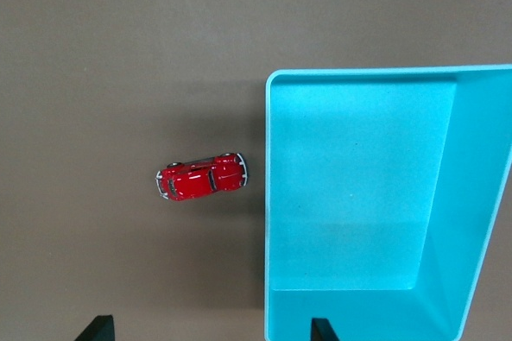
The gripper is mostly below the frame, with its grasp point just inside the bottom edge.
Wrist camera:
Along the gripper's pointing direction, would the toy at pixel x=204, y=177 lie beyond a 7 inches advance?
yep

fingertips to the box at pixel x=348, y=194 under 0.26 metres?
nope

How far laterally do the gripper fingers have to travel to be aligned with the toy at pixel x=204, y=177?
About 0.027 metres left, I think.

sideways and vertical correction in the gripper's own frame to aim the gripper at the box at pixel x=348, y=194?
Go 0.160 metres right and 0.041 metres up.

